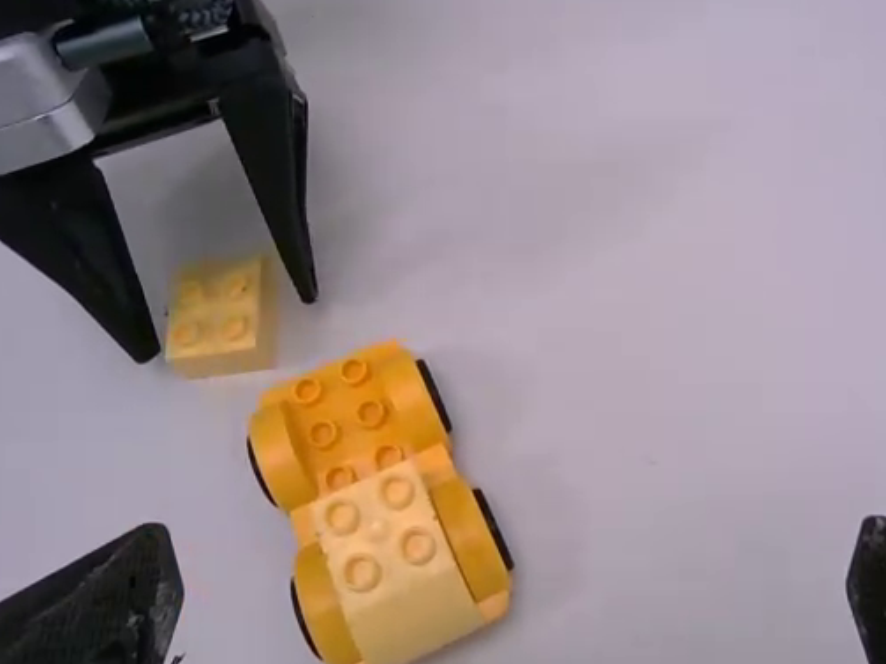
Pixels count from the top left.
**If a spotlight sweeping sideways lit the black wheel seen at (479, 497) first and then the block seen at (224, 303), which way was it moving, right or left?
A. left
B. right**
A

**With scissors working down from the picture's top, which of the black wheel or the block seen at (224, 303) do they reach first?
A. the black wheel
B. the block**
B

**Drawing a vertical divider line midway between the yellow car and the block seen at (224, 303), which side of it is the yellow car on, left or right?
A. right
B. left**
A

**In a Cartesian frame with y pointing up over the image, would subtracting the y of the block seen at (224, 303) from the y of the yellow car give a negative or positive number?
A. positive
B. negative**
B

